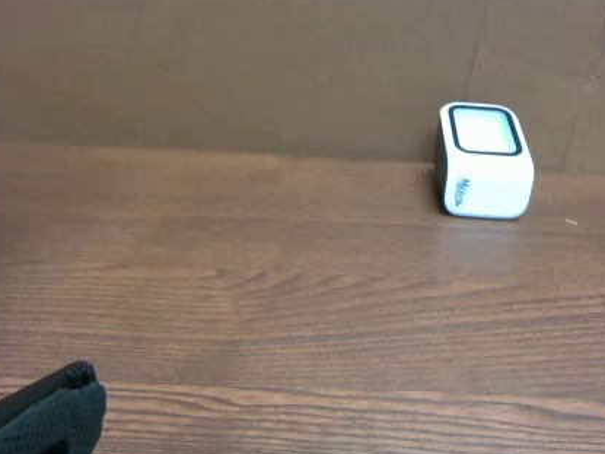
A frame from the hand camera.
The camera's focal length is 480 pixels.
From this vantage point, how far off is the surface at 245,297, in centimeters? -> Approximately 38 centimeters.
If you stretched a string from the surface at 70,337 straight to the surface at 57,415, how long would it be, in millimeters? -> About 281 millimeters.
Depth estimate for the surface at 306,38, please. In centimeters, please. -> I'd say 56 centimeters.
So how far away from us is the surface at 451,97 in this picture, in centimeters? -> I'd say 57 centimeters.
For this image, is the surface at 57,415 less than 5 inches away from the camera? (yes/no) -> Yes.
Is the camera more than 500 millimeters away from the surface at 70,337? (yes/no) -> No.
